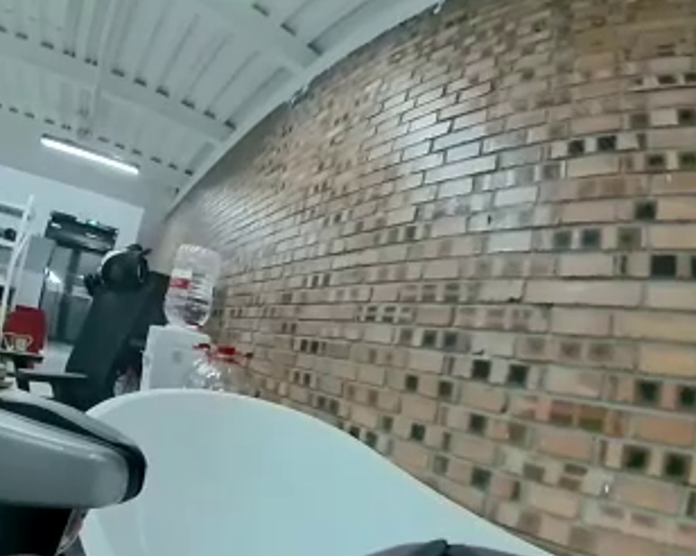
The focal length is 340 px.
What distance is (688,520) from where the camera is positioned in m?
0.276

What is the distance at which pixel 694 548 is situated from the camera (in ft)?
0.806

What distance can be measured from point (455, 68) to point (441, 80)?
61mm

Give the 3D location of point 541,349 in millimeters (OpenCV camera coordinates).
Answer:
(381, 130, 598)

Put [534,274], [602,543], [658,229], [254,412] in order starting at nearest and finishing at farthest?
[602,543]
[658,229]
[534,274]
[254,412]

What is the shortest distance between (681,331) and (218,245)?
262.7 centimetres

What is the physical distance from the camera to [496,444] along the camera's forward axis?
60.1 cm

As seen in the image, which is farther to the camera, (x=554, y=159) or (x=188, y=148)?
(x=188, y=148)

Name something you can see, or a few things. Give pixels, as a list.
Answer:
- tub (254,480)

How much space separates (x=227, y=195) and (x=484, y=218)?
2.391 metres

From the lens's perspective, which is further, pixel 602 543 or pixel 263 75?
pixel 263 75

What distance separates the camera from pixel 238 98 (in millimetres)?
3296

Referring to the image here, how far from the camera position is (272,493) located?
78.2 cm

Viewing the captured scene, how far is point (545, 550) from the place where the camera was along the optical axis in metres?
0.435

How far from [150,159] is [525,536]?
18.317 ft

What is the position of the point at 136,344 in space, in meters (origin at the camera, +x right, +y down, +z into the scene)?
(-1.296, 0.338, 2.013)

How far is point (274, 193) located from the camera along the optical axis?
77.25 inches

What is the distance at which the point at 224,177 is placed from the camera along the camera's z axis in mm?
3043
